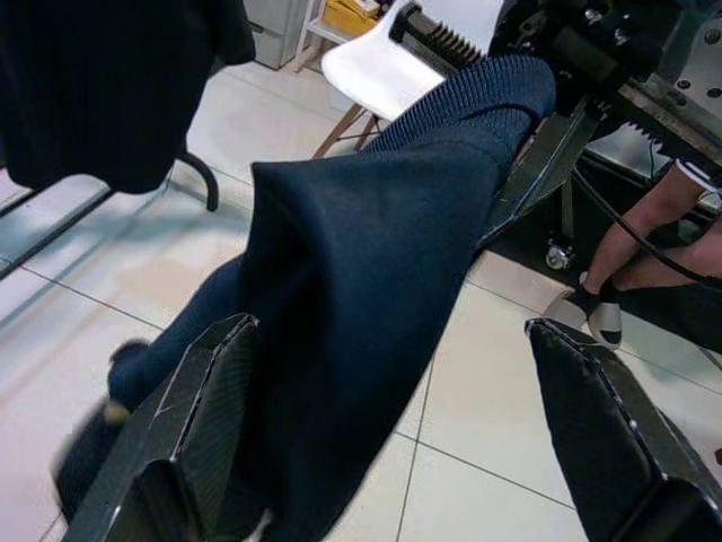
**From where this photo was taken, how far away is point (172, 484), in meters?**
0.067 m

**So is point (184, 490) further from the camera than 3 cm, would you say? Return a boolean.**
True

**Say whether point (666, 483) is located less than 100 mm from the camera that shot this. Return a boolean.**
True

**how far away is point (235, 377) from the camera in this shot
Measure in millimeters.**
88 mm

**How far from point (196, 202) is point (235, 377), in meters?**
1.192 m

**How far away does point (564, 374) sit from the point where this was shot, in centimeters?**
9.2 cm

